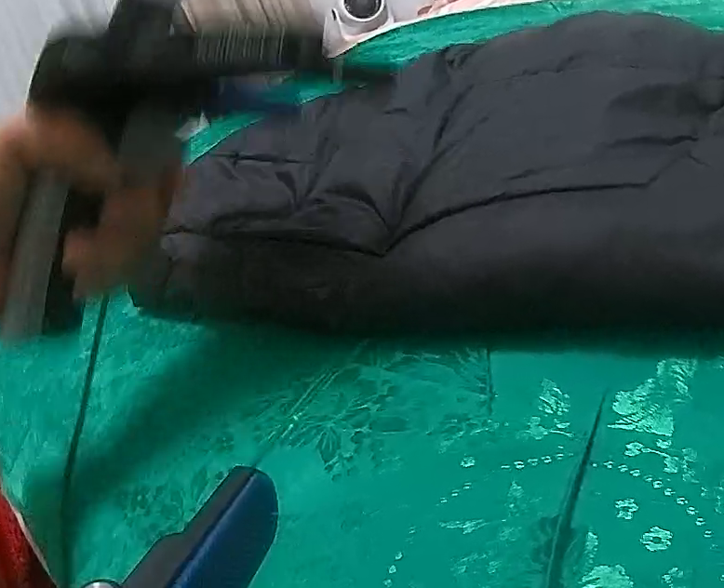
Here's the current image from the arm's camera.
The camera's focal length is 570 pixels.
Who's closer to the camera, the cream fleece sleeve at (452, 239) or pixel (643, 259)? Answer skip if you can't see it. skip
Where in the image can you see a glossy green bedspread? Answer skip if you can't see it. (696, 552)
